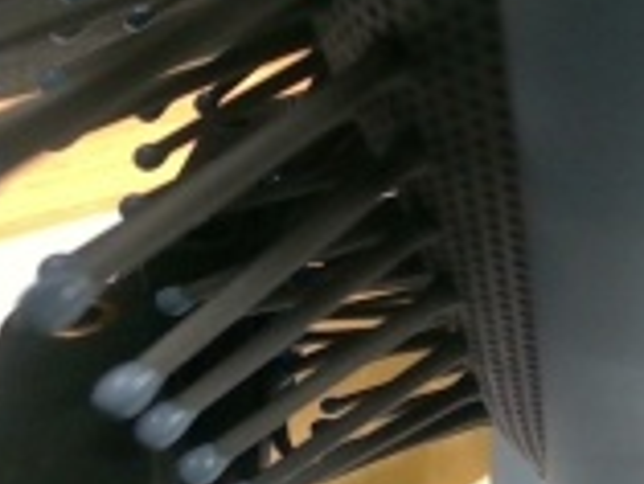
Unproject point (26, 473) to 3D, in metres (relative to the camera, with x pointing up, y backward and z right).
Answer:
(-0.016, -0.065, -0.021)

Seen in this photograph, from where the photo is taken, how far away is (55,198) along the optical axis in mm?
392

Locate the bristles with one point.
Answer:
(162, 248)

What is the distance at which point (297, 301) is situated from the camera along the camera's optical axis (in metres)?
0.075

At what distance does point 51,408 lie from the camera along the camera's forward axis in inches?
2.82

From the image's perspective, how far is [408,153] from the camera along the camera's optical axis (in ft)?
0.216

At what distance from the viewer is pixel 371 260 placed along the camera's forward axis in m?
0.074

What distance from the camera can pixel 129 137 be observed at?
16.87 inches

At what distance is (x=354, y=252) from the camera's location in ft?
0.244

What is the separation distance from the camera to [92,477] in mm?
64
